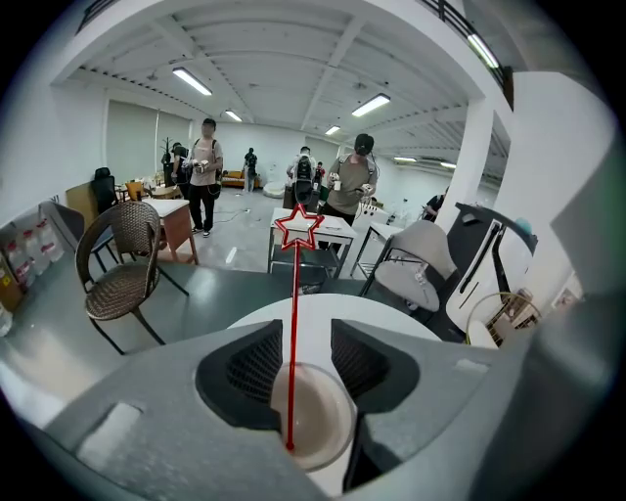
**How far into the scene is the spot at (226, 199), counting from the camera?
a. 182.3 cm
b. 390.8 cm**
b

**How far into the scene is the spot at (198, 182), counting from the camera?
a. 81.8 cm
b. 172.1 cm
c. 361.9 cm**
b

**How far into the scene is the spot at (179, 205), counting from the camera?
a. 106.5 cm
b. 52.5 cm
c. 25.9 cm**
a

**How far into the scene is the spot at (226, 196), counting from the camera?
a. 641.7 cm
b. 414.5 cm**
b

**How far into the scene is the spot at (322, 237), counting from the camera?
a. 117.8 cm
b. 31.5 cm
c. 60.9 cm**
a

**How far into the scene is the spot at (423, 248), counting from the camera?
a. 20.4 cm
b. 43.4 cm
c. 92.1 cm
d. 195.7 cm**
c

